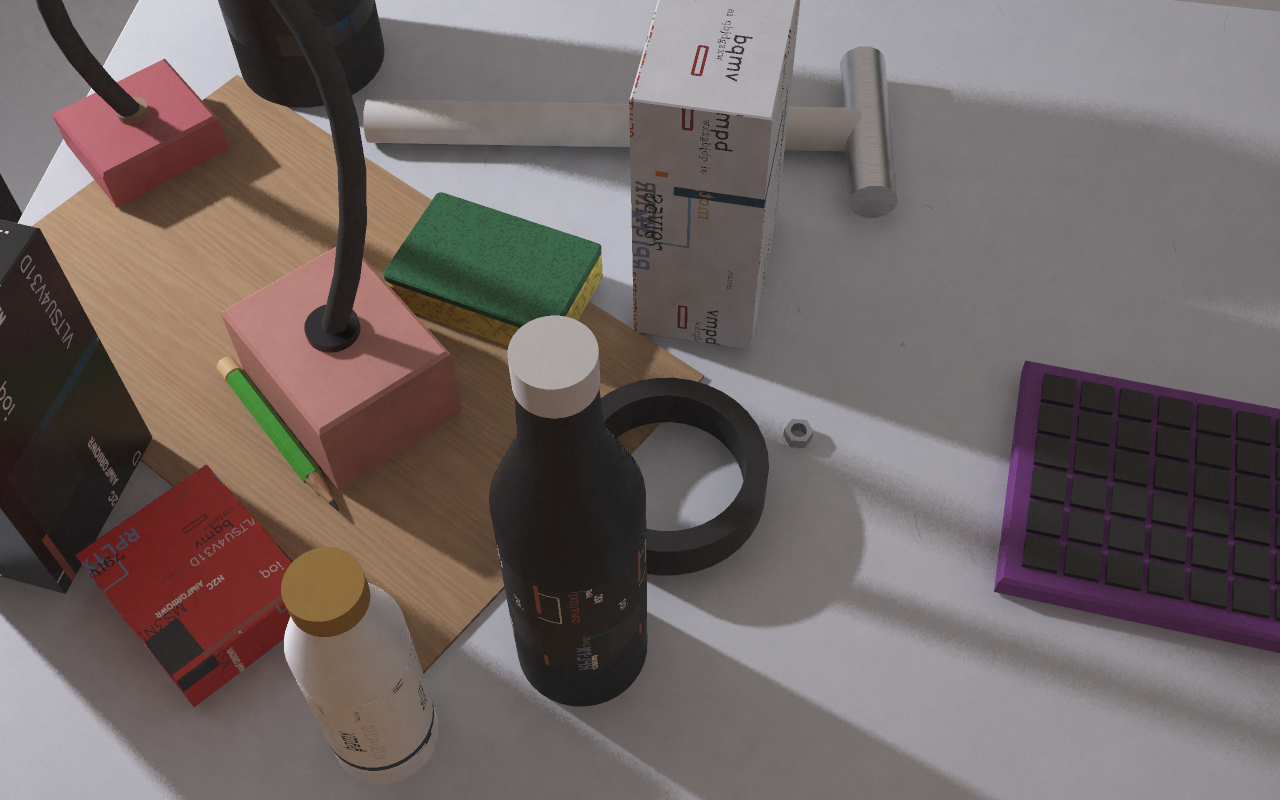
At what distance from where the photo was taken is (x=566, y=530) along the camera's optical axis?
1.715ft

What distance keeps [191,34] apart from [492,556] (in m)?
0.42

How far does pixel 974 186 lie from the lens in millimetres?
820

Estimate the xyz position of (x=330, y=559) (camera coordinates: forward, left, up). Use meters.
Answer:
(0.524, 0.113, -0.058)

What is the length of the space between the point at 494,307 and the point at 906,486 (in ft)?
0.74

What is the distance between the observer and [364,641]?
0.53 metres

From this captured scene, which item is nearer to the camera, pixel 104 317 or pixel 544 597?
pixel 544 597

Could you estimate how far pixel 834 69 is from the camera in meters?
0.87

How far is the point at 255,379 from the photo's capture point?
730 mm

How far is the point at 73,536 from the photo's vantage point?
26.48 inches

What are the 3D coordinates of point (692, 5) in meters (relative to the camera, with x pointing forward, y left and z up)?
(0.654, -0.024, 0.179)

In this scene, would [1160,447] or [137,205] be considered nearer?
[1160,447]

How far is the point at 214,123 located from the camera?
2.675ft

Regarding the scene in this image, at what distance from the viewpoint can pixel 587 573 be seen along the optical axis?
0.54 metres

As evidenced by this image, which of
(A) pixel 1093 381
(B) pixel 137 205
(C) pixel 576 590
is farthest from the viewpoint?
(B) pixel 137 205

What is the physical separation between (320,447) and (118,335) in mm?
161

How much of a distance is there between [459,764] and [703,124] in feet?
0.98
